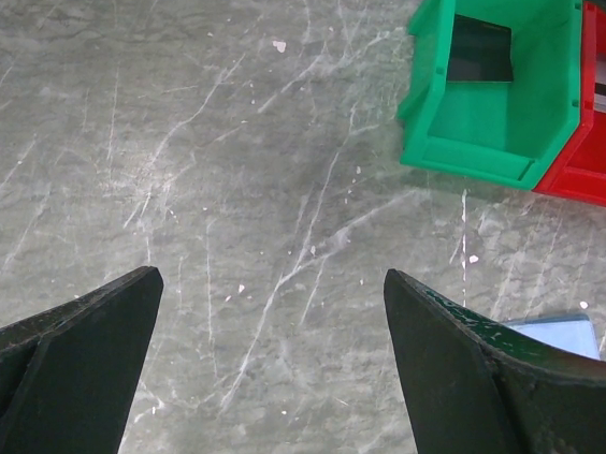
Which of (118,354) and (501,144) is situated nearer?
(118,354)

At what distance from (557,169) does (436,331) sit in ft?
0.993

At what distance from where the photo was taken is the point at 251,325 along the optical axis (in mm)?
335

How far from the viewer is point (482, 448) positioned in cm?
8.4

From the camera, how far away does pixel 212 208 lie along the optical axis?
1.137 ft

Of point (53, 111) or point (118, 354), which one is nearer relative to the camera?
point (118, 354)

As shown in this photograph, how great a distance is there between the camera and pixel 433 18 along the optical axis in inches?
13.87

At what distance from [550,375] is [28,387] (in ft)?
0.302

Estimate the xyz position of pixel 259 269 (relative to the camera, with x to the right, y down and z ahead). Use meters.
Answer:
(-0.036, 0.035, 0.344)

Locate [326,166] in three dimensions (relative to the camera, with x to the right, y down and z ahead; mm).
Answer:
(20, -53, 370)

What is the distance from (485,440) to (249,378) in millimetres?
267

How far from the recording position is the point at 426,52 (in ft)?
1.157

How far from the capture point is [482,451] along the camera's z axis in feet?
0.277

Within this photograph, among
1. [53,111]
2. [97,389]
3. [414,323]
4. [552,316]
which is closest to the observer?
[97,389]

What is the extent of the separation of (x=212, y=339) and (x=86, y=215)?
0.141m

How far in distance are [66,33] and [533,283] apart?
0.467m

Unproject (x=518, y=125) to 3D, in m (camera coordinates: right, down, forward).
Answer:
(0.195, -0.093, 0.386)

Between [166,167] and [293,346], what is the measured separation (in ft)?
0.591

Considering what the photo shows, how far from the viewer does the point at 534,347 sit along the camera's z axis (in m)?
0.086

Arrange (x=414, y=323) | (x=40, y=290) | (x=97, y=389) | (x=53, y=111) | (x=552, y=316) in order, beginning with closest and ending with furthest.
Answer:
(x=97, y=389), (x=414, y=323), (x=40, y=290), (x=53, y=111), (x=552, y=316)

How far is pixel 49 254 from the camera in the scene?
0.319 metres

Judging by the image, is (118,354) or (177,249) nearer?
(118,354)

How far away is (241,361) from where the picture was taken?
12.94 inches
